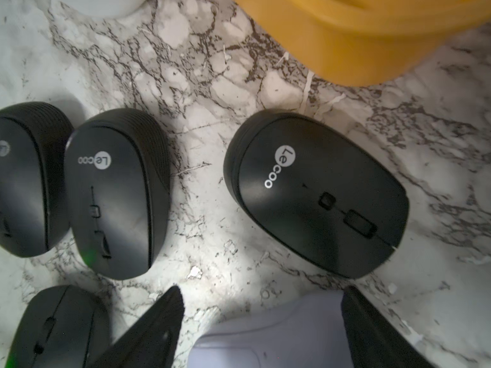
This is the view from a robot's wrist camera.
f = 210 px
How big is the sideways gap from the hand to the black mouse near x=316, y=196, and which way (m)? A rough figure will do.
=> right: 0.02
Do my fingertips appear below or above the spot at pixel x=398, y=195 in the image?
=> below
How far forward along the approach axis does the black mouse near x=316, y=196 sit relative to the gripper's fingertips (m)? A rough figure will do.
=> 0.02
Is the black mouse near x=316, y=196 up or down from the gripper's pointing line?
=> up
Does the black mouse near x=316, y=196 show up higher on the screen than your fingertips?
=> yes
